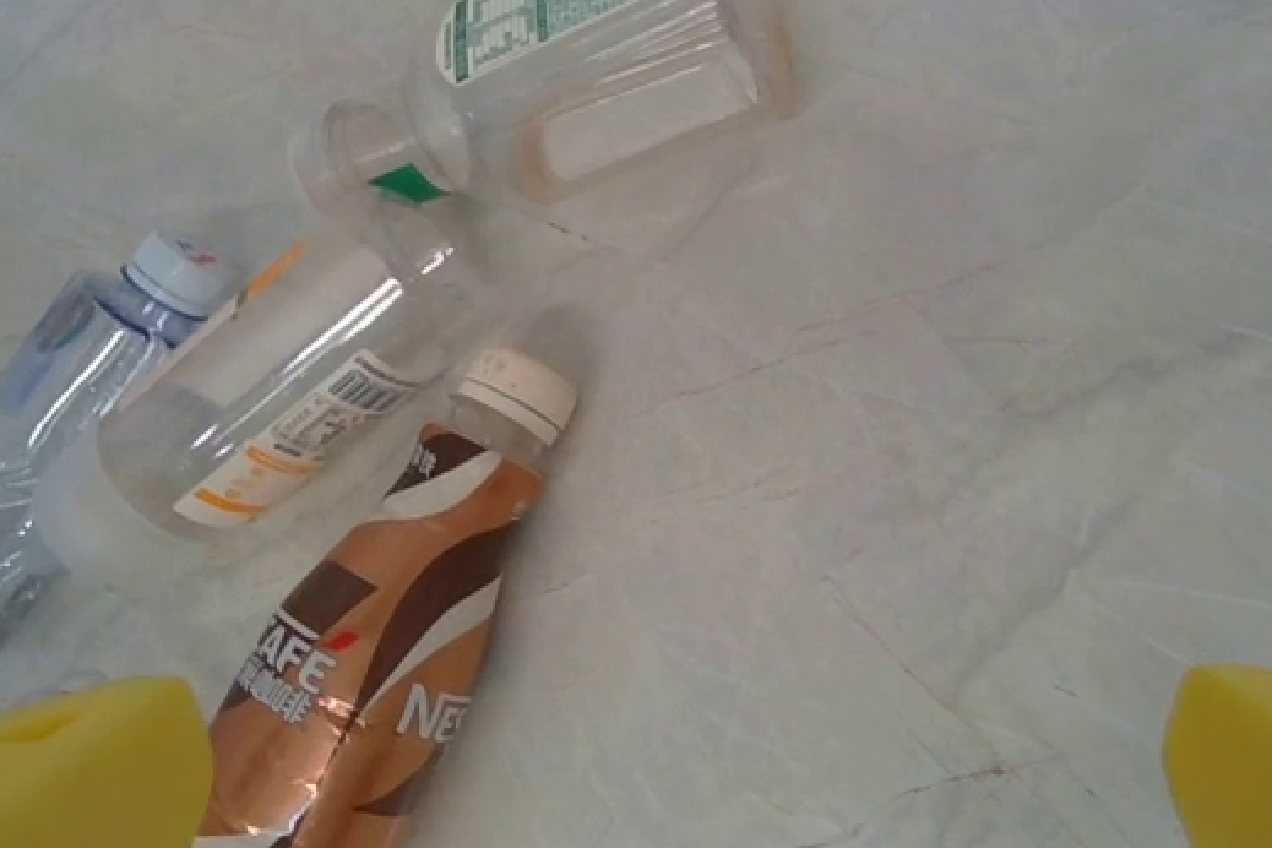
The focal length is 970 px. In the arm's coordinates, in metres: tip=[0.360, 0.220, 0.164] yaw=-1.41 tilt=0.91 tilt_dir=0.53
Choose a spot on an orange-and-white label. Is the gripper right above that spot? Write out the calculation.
Orange-and-white label: pixel (273, 464)
Spot straight below the gripper: (961, 727)
Offset right in the picture ≈ -0.190 m
Offset up in the picture ≈ 0.076 m
Picture right, in the arm's axes = (cos(yaw), sin(yaw)) = (cos(-1.41), sin(-1.41)) = (0.160, -0.987)
Picture up, in the arm's axes = (-sin(yaw), cos(yaw)) = (0.987, 0.160)
Move = offset right × picture right + offset up × picture up = -0.190 × (0.160, -0.987) + 0.076 × (0.987, 0.160) = (0.045, 0.200) m
New position = tip + move = (0.360, 0.220) + (0.045, 0.200) = (0.405, 0.420) m
Distance to move = √(0.045² + 0.200²) = 0.205 m
Lined up (within 0.02 m)? 0.205 ≥ 0.02, so no
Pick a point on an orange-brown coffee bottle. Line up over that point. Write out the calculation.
Orange-brown coffee bottle: pixel (332, 724)
Spot straight below the gripper: (961, 727)
Offset right in the picture ≈ -0.141 m
Offset up in the picture ≈ 0.002 m
Picture right, in the arm's axes = (cos(yaw), sin(yaw)) = (cos(-1.41), sin(-1.41)) = (0.160, -0.987)
Picture up, in the arm's axes = (-sin(yaw), cos(yaw)) = (0.987, 0.160)
Move = offset right × picture right + offset up × picture up = -0.141 × (0.160, -0.987) + 0.002 × (0.987, 0.160) = (-0.021, 0.139) m
New position = tip + move = (0.360, 0.220) + (-0.021, 0.139) = (0.339, 0.359) m
Distance to move = √((-0.021)² + 0.139²) = 0.141 m
Lined up before the move (within 0.02 m)? 0.141 ≥ 0.02, so no
